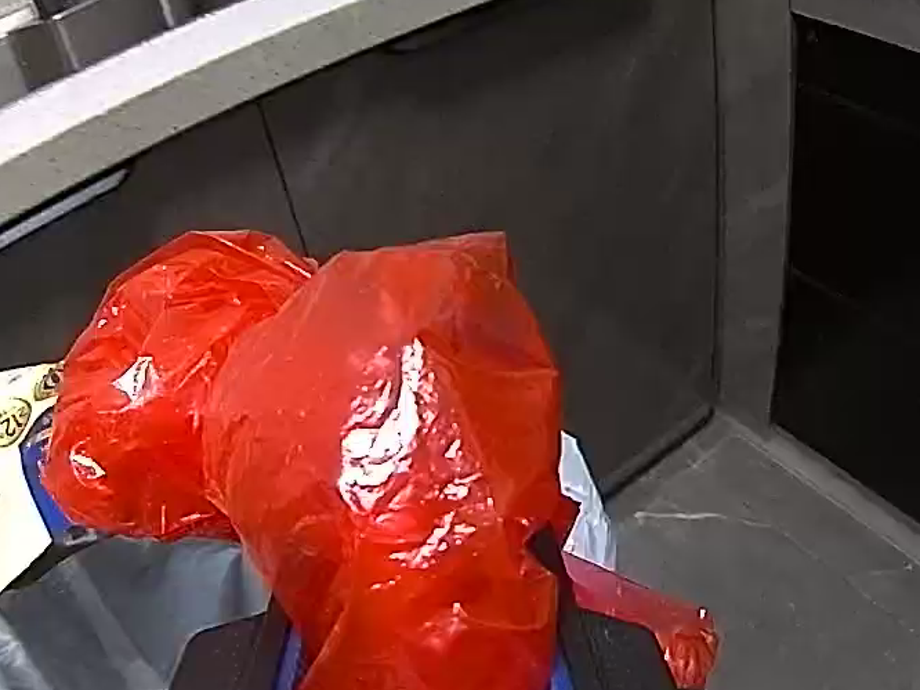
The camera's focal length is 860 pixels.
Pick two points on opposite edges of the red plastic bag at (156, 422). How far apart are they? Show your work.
Physical size ≈ 5.8 cm
Opposite edges: (124, 533), (212, 233)
Size in the image = sqrt((212 - 124)^2 + (533 - 233)^2) = 313 px
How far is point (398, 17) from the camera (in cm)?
61.4
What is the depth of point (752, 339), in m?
1.07
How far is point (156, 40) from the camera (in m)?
0.61
